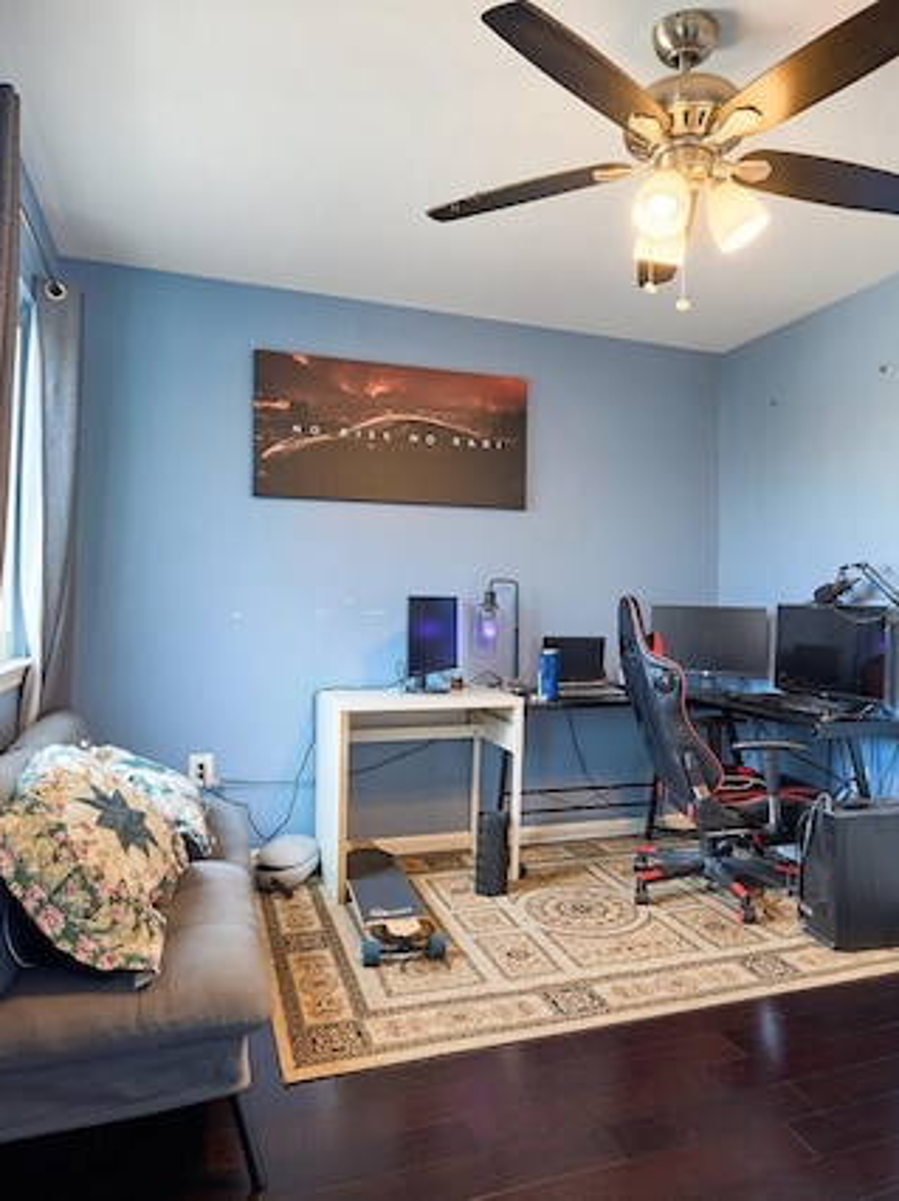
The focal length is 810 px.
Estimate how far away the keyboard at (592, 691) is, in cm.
392.5
